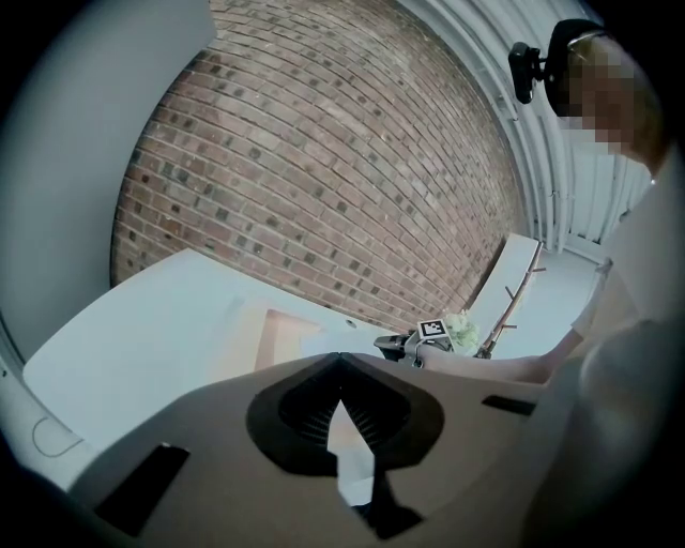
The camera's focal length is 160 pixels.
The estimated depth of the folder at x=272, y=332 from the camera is 39.2 cm.
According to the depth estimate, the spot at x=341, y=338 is 56.0 cm from the camera.
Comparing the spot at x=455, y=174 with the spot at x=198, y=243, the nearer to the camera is the spot at x=198, y=243.
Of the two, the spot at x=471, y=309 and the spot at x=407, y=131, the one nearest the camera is the spot at x=407, y=131.
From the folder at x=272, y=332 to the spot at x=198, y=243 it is 43.7 cm.
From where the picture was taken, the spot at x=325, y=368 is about 8.7 cm away.
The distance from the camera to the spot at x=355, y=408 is 8.5 cm.
